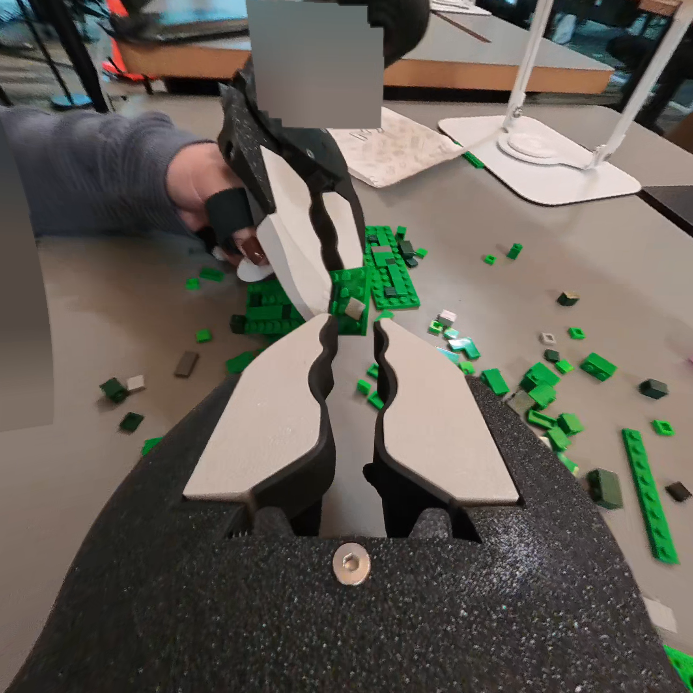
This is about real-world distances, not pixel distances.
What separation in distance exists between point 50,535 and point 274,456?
5.49 inches

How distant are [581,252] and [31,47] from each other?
4.388m

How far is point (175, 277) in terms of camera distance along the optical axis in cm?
23.3

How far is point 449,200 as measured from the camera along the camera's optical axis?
320 millimetres

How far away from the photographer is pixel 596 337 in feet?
0.726

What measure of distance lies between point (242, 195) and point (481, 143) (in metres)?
0.379

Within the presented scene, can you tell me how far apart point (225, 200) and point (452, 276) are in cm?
17.3

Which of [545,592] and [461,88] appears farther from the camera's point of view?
[461,88]

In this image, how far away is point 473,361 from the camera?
204mm

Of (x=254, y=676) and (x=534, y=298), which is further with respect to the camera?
(x=534, y=298)

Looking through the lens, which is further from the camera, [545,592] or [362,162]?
[362,162]

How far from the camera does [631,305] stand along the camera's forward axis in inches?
9.54

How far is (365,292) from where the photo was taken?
0.143 metres

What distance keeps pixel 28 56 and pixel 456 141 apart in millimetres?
4008

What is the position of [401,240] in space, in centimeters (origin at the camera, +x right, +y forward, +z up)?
(4.8, 27.5, 9.4)

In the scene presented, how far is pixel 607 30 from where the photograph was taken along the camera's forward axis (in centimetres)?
227.0

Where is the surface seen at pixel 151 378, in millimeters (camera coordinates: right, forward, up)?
(-111, 184, -18)

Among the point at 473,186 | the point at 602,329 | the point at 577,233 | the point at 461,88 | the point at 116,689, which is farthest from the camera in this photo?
the point at 461,88

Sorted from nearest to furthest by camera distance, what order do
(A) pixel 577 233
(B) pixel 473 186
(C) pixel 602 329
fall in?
(C) pixel 602 329, (A) pixel 577 233, (B) pixel 473 186

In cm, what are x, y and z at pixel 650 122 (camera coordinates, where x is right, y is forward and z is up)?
(159.7, 162.3, 118.6)

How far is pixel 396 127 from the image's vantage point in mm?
384

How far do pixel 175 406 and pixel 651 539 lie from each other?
244mm

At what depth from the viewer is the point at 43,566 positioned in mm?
132
